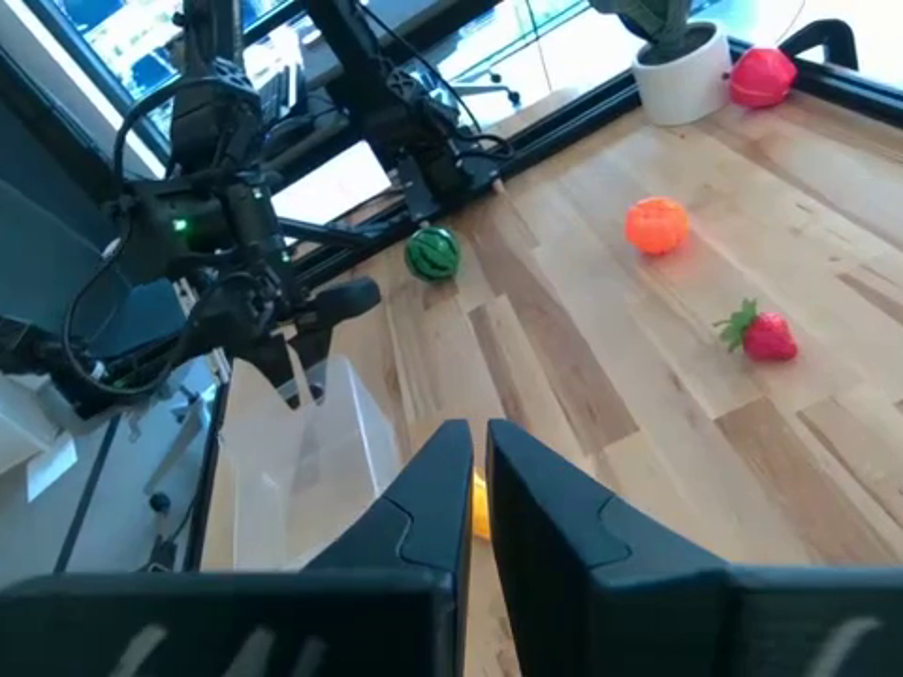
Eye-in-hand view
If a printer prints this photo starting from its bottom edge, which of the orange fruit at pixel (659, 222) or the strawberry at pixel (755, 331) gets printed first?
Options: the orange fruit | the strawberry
the strawberry
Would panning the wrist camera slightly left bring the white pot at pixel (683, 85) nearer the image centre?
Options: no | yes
no
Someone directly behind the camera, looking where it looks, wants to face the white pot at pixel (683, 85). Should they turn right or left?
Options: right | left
right
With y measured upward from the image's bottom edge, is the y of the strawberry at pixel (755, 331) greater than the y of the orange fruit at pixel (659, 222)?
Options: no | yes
no
